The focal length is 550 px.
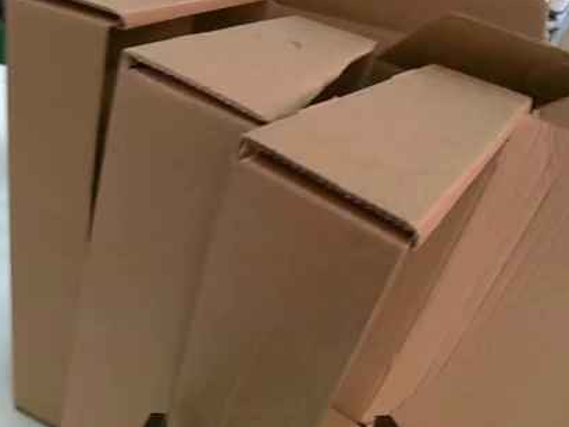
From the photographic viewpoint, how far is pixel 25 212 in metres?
0.24

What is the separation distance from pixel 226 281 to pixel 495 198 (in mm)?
224

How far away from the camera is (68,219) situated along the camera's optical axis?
232 mm

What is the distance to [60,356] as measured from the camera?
0.904 ft

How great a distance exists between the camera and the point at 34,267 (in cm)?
25.2

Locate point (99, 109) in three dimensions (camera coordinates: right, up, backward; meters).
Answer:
(-0.070, 0.040, -0.203)

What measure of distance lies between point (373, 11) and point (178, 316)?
0.23 meters

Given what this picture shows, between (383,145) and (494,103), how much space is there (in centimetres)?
10.9

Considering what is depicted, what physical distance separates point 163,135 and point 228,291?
5.1 cm

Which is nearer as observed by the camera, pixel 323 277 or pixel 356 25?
pixel 323 277

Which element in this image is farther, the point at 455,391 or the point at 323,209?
the point at 455,391

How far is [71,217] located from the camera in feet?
0.76

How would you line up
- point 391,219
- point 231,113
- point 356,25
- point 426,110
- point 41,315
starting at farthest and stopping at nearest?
point 356,25 > point 41,315 > point 426,110 > point 231,113 > point 391,219

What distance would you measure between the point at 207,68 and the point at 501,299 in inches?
10.28

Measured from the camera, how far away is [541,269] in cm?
33.8

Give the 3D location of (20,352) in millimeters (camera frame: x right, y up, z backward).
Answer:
(-145, -76, -286)

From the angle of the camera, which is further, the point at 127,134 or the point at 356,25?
the point at 356,25

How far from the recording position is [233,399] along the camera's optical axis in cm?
16.7

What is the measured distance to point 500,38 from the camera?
27.2 cm

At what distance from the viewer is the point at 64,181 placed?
223mm

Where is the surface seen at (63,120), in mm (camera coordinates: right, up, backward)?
(-87, 37, -210)

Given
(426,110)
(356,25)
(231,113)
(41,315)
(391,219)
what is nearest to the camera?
(391,219)
